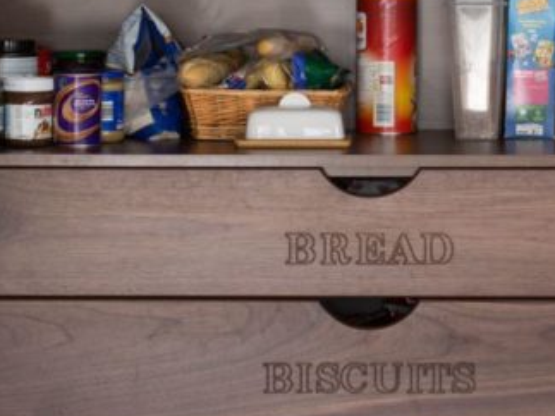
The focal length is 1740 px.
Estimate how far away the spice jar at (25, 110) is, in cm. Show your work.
Edges: (28, 75), (28, 145)
Physical size ≈ 12.1 cm
Size in the image = 145 - 75 = 70 px
Distance from the camera = focal length × physical size / size in the image = 1740 × 12.1 / 70 = 300.8 cm
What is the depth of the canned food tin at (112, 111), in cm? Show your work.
Edges: (112, 69), (112, 144)
Physical size ≈ 13.3 cm
Size in the image = 144 - 69 = 75 px
Distance from the camera = focal length × physical size / size in the image = 1740 × 13.3 / 75 = 308.6 cm
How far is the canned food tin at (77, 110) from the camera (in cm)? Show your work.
Edges: (77, 70), (77, 150)
Physical size ≈ 13.9 cm
Size in the image = 150 - 70 = 80 px
Distance from the camera = focal length × physical size / size in the image = 1740 × 13.9 / 80 = 302.3 cm
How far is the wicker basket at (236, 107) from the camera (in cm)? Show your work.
Edges: (184, 110), (347, 110)
Physical size ≈ 28.7 cm
Size in the image = 347 - 184 = 163 px
Distance from the camera = focal length × physical size / size in the image = 1740 × 28.7 / 163 = 306.4 cm
